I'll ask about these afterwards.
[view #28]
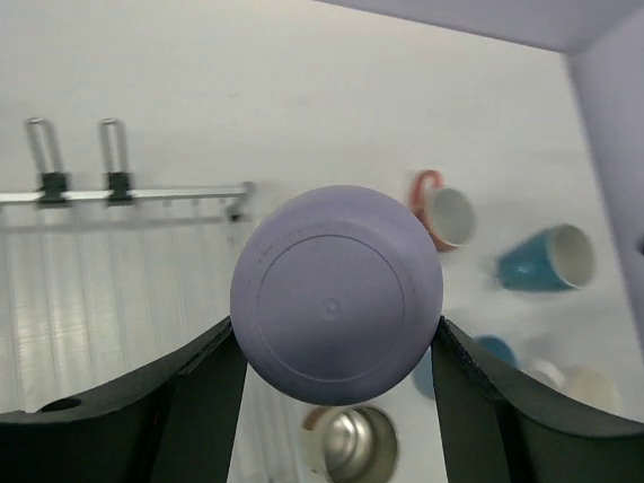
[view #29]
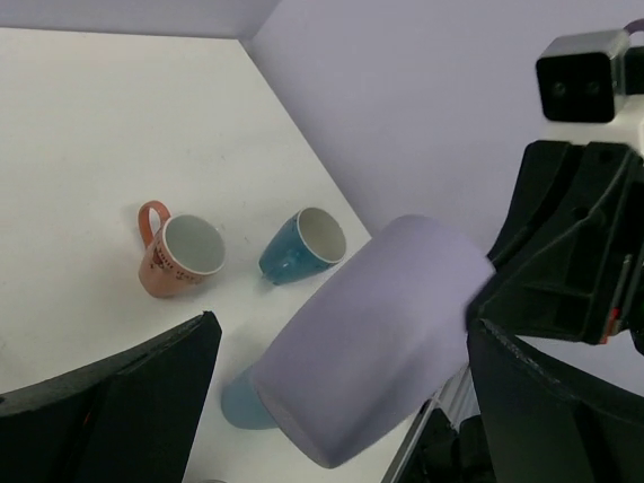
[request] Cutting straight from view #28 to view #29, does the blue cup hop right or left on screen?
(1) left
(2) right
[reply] 1
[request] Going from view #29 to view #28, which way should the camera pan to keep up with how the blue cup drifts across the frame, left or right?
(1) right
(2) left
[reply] 1
